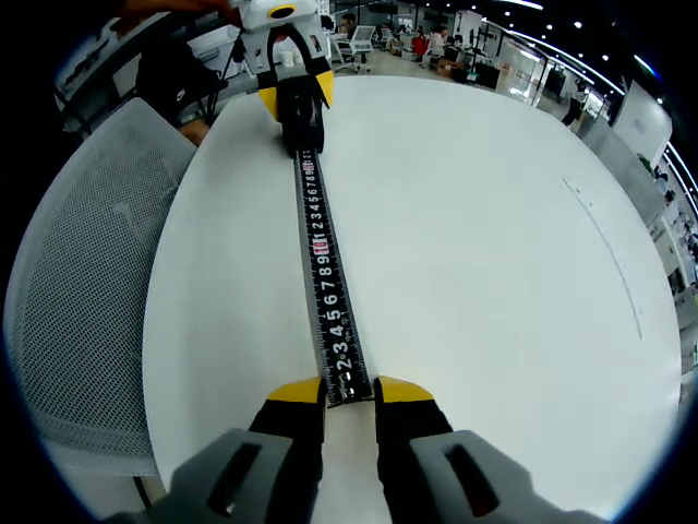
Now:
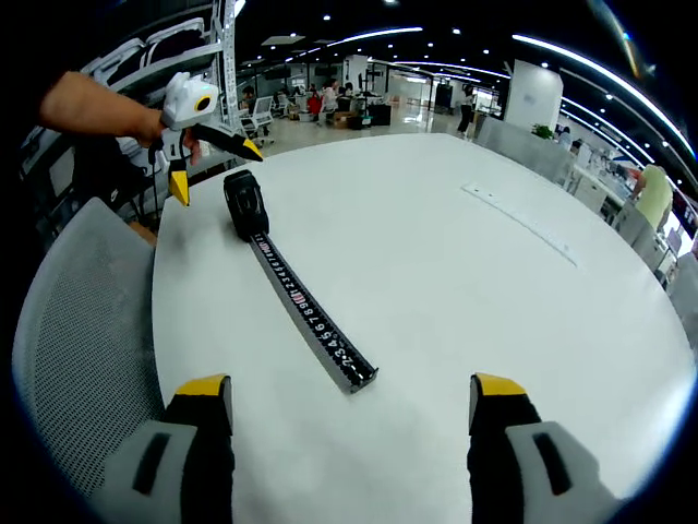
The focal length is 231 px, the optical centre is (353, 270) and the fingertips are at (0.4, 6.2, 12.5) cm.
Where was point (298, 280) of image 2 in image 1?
[330, 221]
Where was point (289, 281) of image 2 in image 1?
[319, 219]
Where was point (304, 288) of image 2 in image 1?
[333, 236]
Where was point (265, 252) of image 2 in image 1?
[306, 174]
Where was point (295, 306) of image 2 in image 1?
[311, 256]
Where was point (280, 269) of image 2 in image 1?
[316, 199]
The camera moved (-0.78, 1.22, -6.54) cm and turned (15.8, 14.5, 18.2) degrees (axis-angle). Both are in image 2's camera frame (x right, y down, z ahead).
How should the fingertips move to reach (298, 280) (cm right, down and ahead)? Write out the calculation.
Match in image 1: (330, 221)
Lens distortion: small
With the camera's turn undone = (330, 221) rotated by (-15.8, -14.5, -18.2) degrees = (265, 303)
Parallax in x = 265 - 298 = -33 px
Pixels from centre = 265 - 353 = -88 px
Depth = (focal length × move right - pixels from centre × move ahead) / parallax = (231 × (-0.78) - (-88) × (-6.54)) / (-33) = (-180.18 - 575.52) / (-33) = -755.7 / (-33) = 22.9 cm
Right of the camera = (x - centre x) × depth / focal length = (298 - 353) × 22.9 / 231 = -5.5 cm
Down from the camera = (y - centre y) × depth / focal length = (280 - 270) × 22.9 / 231 = 1.0 cm
Offset = (right, down, depth) - fingertips = (-5.5, 1.0, 22.9) - (0.4, 6.2, 12.5) = (-5.9, -5.2, 10.4) cm
Between the fingers? no
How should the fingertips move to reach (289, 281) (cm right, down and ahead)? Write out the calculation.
Match in image 1: (319, 219)
Lens distortion: small
With the camera's turn undone = (319, 219) rotated by (-15.8, -14.5, -18.2) degrees = (252, 305)
Parallax in x = 252 - 289 = -37 px
Pixels from centre = 252 - 353 = -101 px
Depth = (focal length × move right - pixels from centre × move ahead) / parallax = (231 × (-0.78) - (-101) × (-6.54)) / (-37) = (-180.18 - 660.54) / (-37) = -840.72 / (-37) = 22.7 cm
Right of the camera = (x - centre x) × depth / focal length = (289 - 353) × 22.7 / 231 = -6.3 cm
Down from the camera = (y - centre y) × depth / focal length = (281 - 270) × 22.7 / 231 = 1.1 cm
Offset = (right, down, depth) - fingertips = (-6.3, 1.1, 22.7) - (0.4, 6.2, 12.5) = (-6.7, -5.1, 10.2) cm
Between the fingers? no
